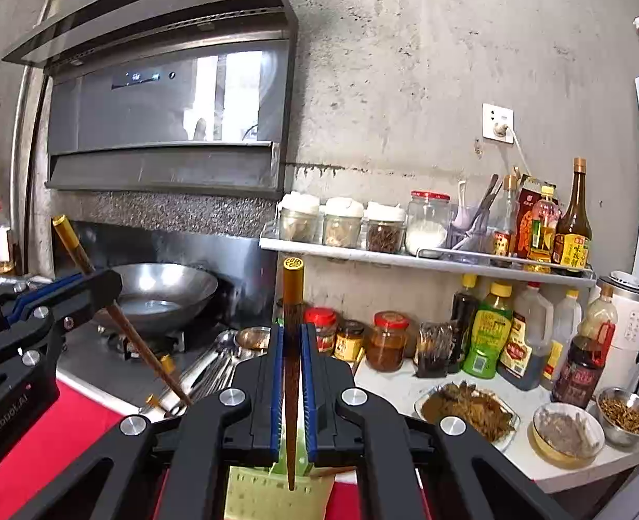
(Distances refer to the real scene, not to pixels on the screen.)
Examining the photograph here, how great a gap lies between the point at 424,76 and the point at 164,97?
66.7cm

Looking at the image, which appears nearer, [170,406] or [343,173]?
[170,406]

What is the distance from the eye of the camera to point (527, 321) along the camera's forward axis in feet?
2.146

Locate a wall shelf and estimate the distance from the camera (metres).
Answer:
(433, 261), 0.612 metres

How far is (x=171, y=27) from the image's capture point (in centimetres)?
58.0

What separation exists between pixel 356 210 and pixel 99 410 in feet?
2.087

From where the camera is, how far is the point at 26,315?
0.286 feet

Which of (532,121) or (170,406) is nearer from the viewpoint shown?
(170,406)

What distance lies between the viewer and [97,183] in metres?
0.799

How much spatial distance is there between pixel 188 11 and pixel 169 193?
50.1 centimetres

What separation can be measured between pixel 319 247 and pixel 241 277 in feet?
0.938

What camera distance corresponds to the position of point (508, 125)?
0.639m

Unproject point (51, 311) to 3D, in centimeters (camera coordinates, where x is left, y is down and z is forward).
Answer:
(10.5, 2.1, 9.3)

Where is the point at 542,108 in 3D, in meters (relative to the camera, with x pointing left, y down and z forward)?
(-0.591, -0.384, 0.613)

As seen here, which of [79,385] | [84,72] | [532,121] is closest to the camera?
[79,385]

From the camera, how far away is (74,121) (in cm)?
75.0

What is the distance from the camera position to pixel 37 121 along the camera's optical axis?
32.95 inches

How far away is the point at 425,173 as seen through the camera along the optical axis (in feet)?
2.319
